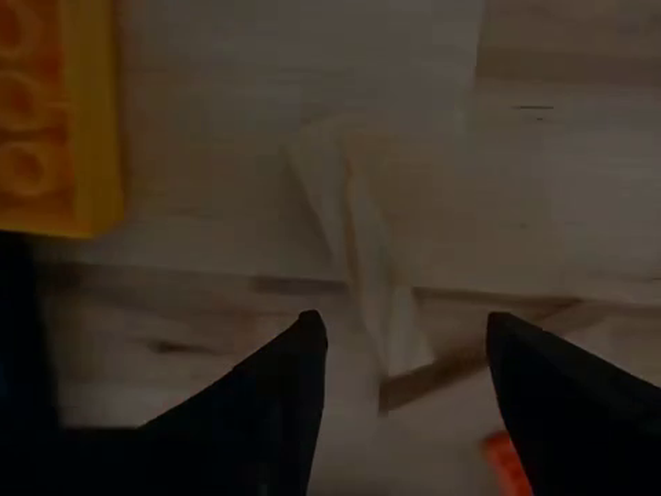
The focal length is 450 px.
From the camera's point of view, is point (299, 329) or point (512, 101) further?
point (512, 101)

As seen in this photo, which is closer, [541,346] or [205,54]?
[541,346]

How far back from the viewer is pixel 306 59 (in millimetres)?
125

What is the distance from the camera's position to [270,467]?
6.5 cm

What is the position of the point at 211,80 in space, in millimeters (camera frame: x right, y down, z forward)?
(-33, -47, 129)

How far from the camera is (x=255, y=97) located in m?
0.129

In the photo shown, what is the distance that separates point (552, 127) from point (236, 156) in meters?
0.094

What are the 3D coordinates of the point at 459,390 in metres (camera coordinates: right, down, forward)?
(0.047, 0.052, 0.157)

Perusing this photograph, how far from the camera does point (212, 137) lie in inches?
5.29

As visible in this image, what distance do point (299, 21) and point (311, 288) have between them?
0.079 metres

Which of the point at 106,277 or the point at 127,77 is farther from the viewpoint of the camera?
the point at 106,277

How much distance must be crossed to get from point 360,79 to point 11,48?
0.274 feet

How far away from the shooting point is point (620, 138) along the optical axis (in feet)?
0.407

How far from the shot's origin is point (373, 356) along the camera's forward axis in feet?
0.510

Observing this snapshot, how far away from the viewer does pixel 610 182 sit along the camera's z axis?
0.422 ft

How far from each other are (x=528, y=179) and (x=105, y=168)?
0.400 ft

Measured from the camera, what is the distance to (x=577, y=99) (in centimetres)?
12.2

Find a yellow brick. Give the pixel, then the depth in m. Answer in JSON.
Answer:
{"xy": [26, 112], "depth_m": 0.114}
